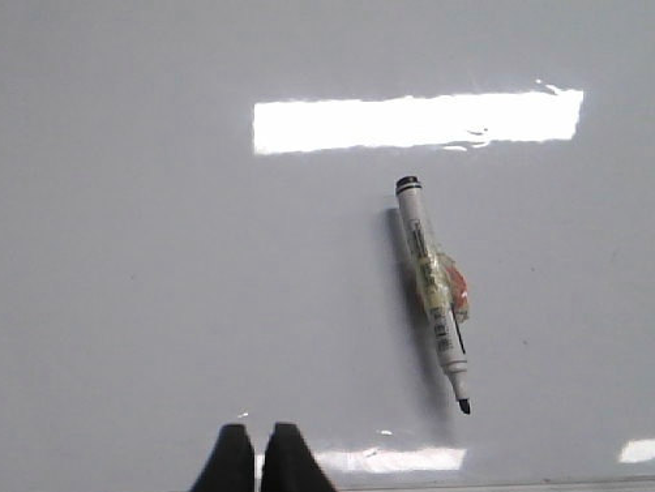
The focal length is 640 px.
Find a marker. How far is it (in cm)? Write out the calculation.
Location: (431, 273)
Edge pixels: (407, 176), (465, 413)
Size in the image = sqrt((465 - 407)^2 + (413 - 176)^2) = 244 px
Physical size ≈ 13.7 cm
Depth = focal length * physical size / size in the image = 640 * 13.7 / 244 = 35.9 cm
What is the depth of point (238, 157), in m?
0.399
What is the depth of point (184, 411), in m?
0.344
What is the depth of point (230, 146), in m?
0.401
